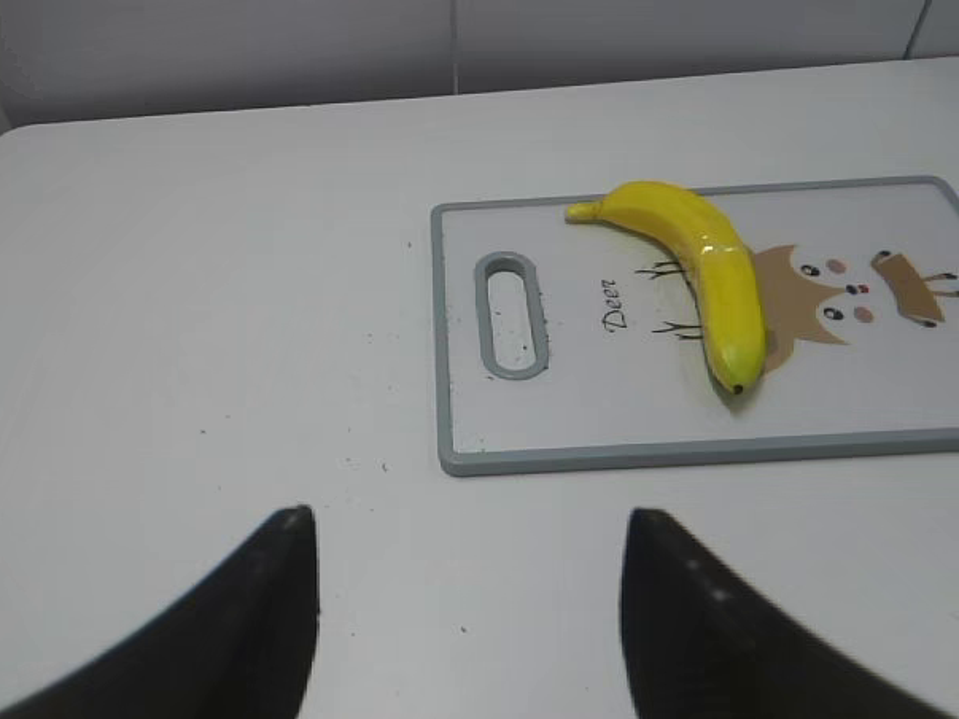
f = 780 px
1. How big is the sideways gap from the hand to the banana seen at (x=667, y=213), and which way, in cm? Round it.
Right 13 centimeters
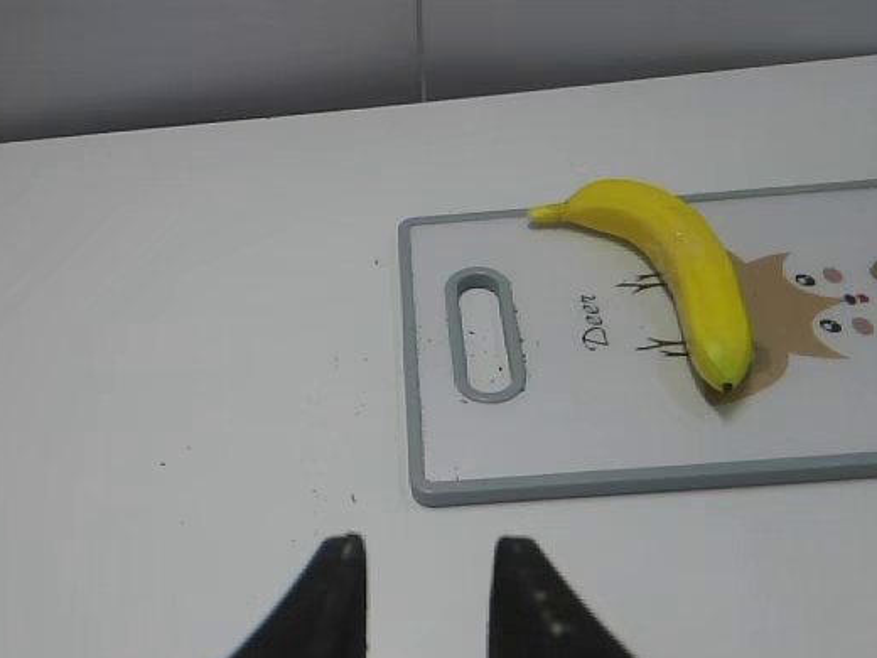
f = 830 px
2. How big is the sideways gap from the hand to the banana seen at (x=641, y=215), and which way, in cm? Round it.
Right 13 centimeters
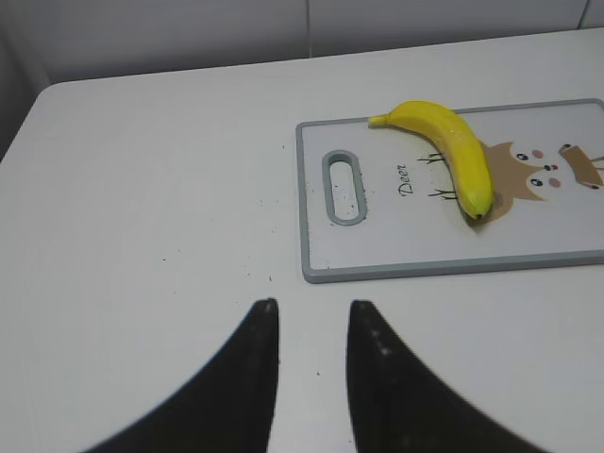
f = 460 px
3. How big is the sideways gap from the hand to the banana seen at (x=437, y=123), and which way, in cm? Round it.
Right 14 centimeters
